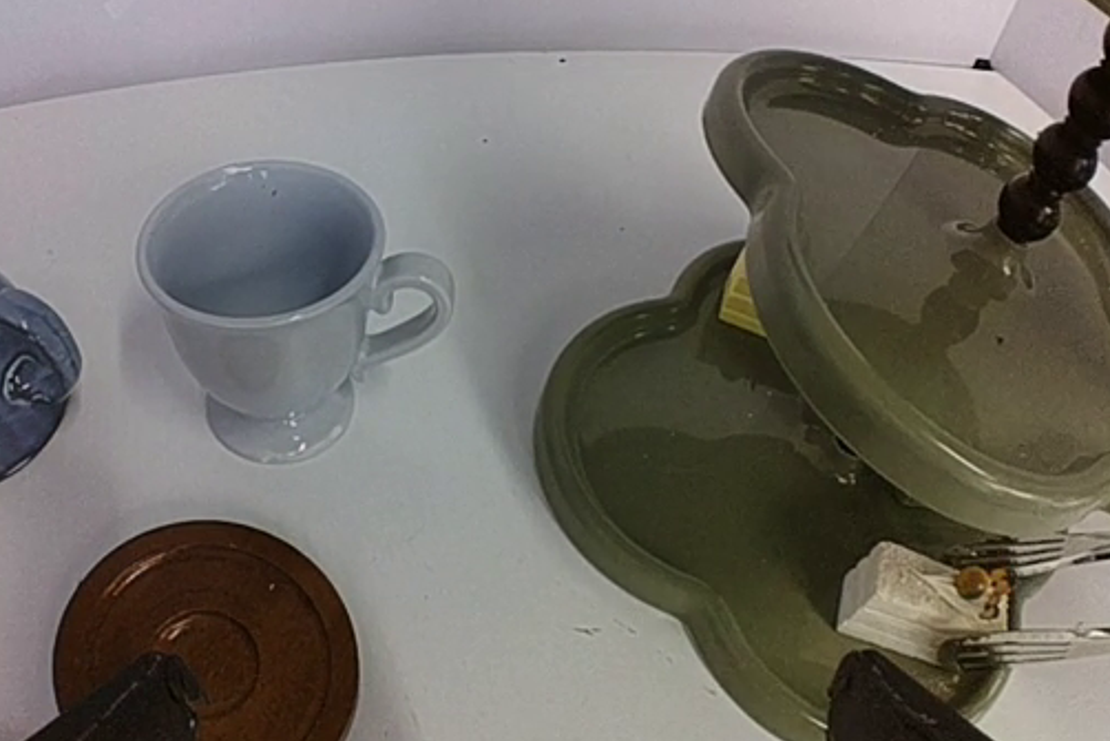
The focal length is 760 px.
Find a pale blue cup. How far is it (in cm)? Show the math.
Location: (264, 264)
Edges: (195, 376), (368, 195)
Span in pixels = √((368 - 195)² + (376 - 195)²) = 250 px
True span ≈ 8.9 cm
Depth = focal length · true span / span in pixels = 760 · 8.9 / 250 = 27.1 cm
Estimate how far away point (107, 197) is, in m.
0.39
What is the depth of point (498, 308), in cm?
37.3
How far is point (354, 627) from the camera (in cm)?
25.2
